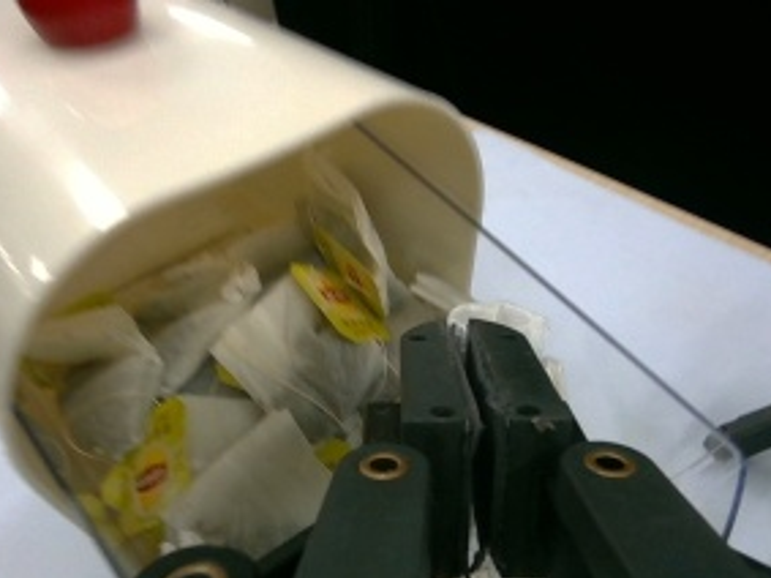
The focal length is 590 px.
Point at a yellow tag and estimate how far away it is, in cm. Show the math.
Pixel: (360, 328)
Endpoints: (301, 264), (372, 340)
Span in the image = sqrt((372 - 301)^2 + (340 - 264)^2) = 104 px
Physical span: about 3.2 cm
Distance from the camera = focal length * physical span / span in the image = 590 * 3.2 / 104 = 18.2 cm
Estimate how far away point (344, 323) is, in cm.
17.3
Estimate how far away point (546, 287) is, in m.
0.392
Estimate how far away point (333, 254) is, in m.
0.190
